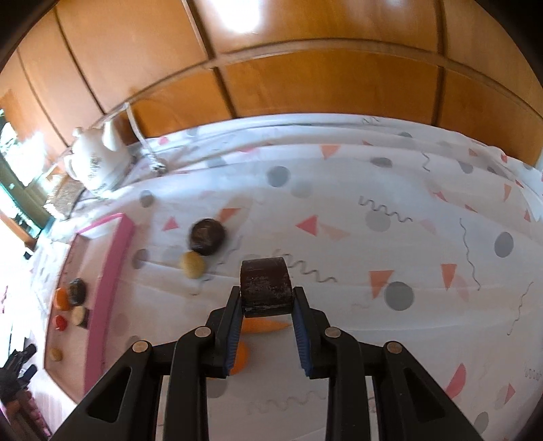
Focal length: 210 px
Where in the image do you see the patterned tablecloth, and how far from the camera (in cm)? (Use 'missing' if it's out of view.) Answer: (390, 244), 18.7 centimetres
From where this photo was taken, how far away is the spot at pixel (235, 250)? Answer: approximately 22.4 centimetres
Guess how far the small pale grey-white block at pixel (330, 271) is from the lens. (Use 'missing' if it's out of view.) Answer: missing
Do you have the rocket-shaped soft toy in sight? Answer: no
